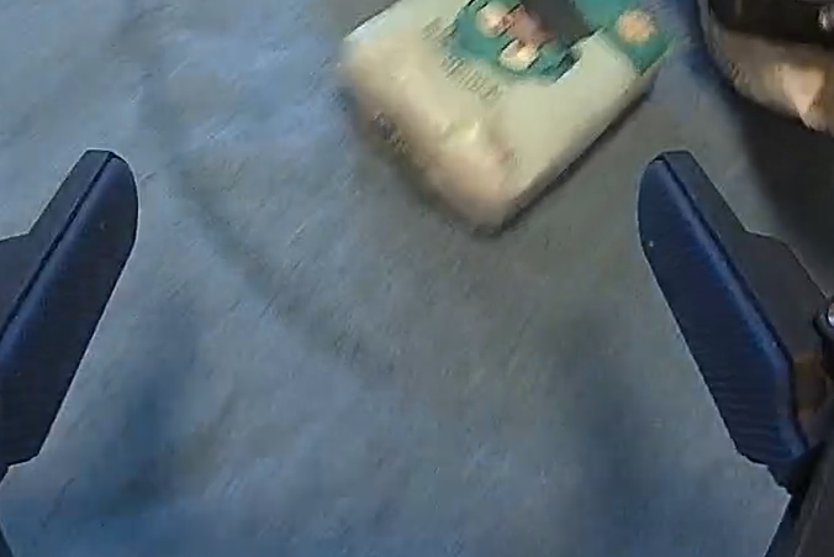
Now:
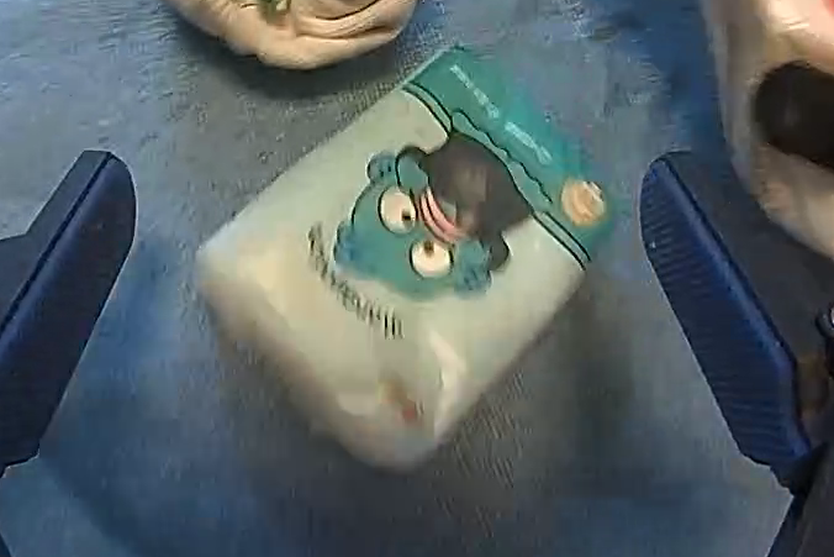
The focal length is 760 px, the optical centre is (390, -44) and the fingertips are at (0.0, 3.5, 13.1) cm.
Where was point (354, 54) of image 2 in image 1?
out of view
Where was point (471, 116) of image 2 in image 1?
out of view
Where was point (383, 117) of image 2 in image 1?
out of view
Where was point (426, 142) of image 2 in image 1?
out of view
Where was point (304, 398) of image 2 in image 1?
[421, 148]
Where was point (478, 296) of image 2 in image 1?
[556, 83]
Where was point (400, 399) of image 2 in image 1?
[497, 148]
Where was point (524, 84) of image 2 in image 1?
out of view
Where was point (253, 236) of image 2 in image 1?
[384, 28]
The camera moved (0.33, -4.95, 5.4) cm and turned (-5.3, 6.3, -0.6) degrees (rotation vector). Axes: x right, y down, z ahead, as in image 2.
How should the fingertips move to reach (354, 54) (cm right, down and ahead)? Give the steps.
Same point in image 1: out of view, so can't triangulate
Estimated depth ≈ 16.0 cm
Right of the camera = (x - centre x) · depth / focal length = (354 - 390) · 16.0 / 760 = -0.8 cm
Down from the camera = (y - centre y) · depth / focal length = (54 - (-44)) · 16.0 / 760 = 2.1 cm
From the fingertips = (right, down, depth) - fingertips = (-0.8, 2.1, 16.0) - (0.0, 3.5, 13.1) = (-0.8, -1.4, 2.9) cm
Would closing now pinch that exact spot? no
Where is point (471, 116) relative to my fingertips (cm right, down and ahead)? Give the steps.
Same point in image 1: out of view, so can't triangulate
Estimated depth ≈ 15.2 cm
Right of the camera = (x - centre x) · depth / focal length = (471 - 390) · 15.2 / 760 = 1.6 cm
Down from the camera = (y - centre y) · depth / focal length = (116 - (-44)) · 15.2 / 760 = 3.2 cm
From the fingertips = (right, down, depth) - fingertips = (1.6, 3.2, 15.2) - (0.0, 3.5, 13.1) = (1.6, -0.3, 2.1) cm
Would closing now pinch that exact spot? no
